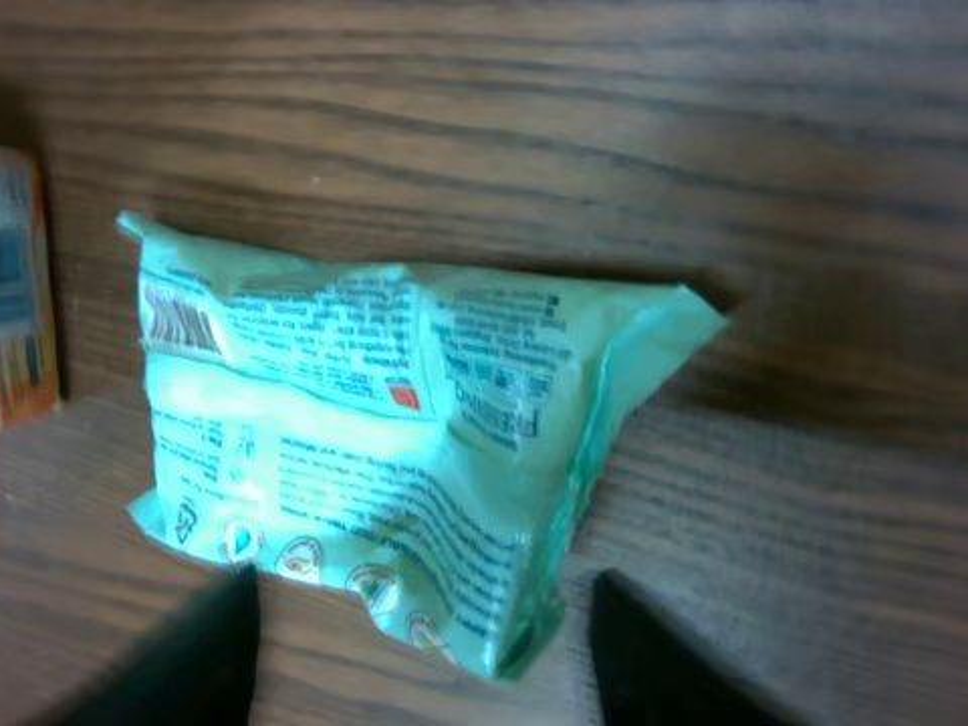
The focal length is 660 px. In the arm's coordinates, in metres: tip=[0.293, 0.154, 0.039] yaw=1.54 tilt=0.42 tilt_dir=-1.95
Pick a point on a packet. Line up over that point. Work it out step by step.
Packet: at (392, 402)
Going straight down, the gripper lands at: (459, 554)
Error right in the picture ≈ -0.017 m
Error up in the picture ≈ 0.020 m
Picture right, in the arm's axes = (cos(yaw), sin(yaw)) = (cos(1.54), sin(1.54)) = (0.031, 1.000)
Picture up, in the arm's axes = (-sin(yaw), cos(yaw)) = (-1.000, 0.031)
Move = error right · picture right + error up · picture up = -0.017 · (0.031, 1.000) + 0.020 · (-1.000, 0.031) = (-0.021, -0.016) m
Goal = tip + move = (0.293, 0.154) + (-0.021, -0.016) = (0.272, 0.138) m
Length of the move = √((-0.021)² + (-0.016)²) = 0.026 m
Lined up before the move (within 0.02 m)? 0.026 ≥ 0.02, so no
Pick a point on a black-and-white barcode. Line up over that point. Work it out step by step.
Black-and-white barcode: at (182, 323)
Going straight down, the gripper lands at: (459, 554)
Error right in the picture ≈ -0.069 m
Error up in the picture ≈ 0.029 m
Picture right, in the arm's axes = (cos(yaw), sin(yaw)) = (cos(1.54), sin(1.54)) = (0.031, 1.000)
Picture up, in the arm's axes = (-sin(yaw), cos(yaw)) = (-1.000, 0.031)
Move = error right · picture right + error up · picture up = -0.069 · (0.031, 1.000) + 0.029 · (-1.000, 0.031) = (-0.031, -0.068) m
Goal = tip + move = (0.293, 0.154) + (-0.031, -0.068) = (0.262, 0.086) m
Length of the move = √((-0.031)² + (-0.068)²) = 0.075 m
Lined up before the move (within 0.02 m)? 0.075 ≥ 0.02, so no
